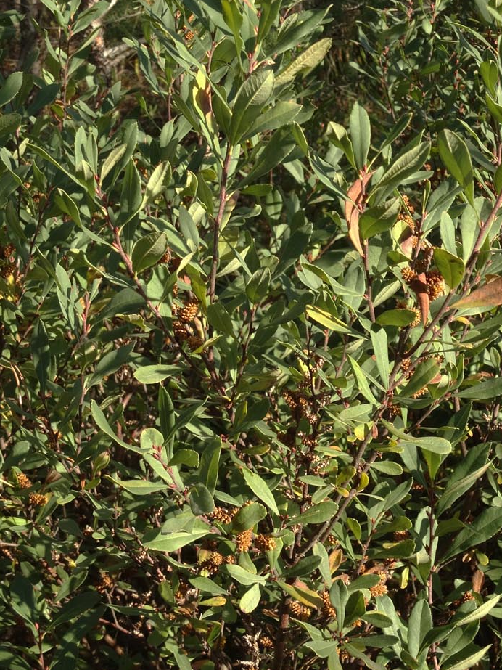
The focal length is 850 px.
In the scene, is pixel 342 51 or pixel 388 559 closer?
pixel 388 559

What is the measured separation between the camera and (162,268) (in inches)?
47.7

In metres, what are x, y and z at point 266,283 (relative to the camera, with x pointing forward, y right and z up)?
(1.11, 0.02, 0.07)

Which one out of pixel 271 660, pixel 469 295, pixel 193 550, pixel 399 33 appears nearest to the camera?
pixel 469 295

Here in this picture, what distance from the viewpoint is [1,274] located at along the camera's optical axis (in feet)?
4.61

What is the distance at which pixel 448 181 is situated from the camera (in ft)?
3.82

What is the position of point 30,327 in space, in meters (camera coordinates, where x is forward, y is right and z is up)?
(1.56, -0.40, 0.02)

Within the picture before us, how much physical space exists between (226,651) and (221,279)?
31.0 inches

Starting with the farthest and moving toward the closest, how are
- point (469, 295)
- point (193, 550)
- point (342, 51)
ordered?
1. point (342, 51)
2. point (193, 550)
3. point (469, 295)

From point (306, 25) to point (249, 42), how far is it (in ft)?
0.41

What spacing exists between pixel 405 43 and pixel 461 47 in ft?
1.18

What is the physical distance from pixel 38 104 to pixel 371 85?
1.38 metres

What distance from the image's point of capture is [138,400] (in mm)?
1770

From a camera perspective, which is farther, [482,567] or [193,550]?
[193,550]

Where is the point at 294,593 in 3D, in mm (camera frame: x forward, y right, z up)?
(1038, 53, -311)

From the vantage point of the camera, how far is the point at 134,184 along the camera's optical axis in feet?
3.51

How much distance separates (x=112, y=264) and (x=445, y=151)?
50cm

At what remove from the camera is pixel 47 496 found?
1413mm

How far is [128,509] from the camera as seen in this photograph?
4.43 feet

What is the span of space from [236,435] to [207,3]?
587 millimetres

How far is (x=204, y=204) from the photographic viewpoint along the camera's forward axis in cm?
110

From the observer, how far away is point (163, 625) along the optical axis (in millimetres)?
1356

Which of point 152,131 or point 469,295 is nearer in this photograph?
point 469,295
